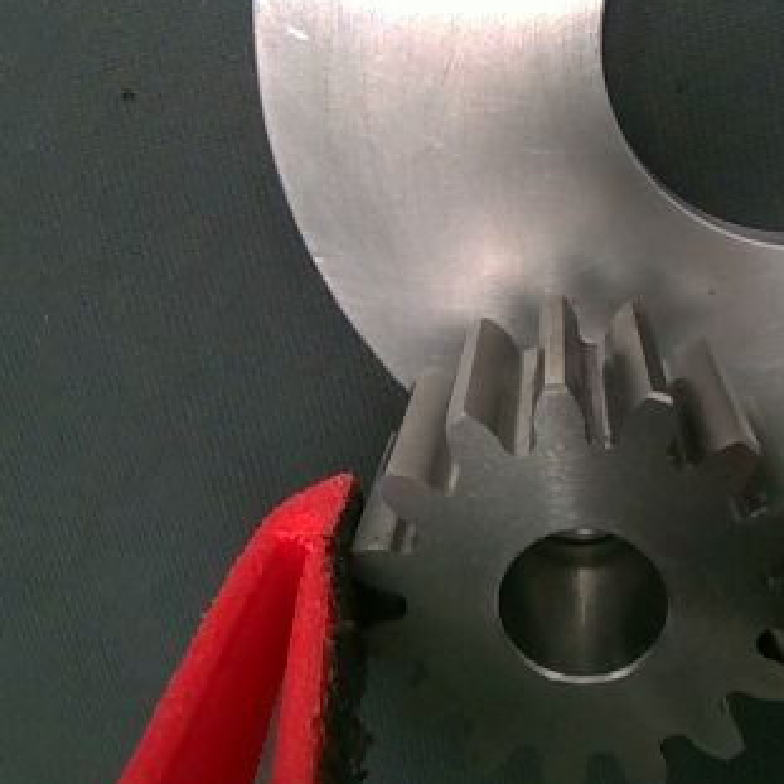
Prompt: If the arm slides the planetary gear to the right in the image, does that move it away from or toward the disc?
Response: away from

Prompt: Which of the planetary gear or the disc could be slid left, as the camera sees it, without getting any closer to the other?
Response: the disc

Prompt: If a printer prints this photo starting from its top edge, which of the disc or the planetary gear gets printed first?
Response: the disc

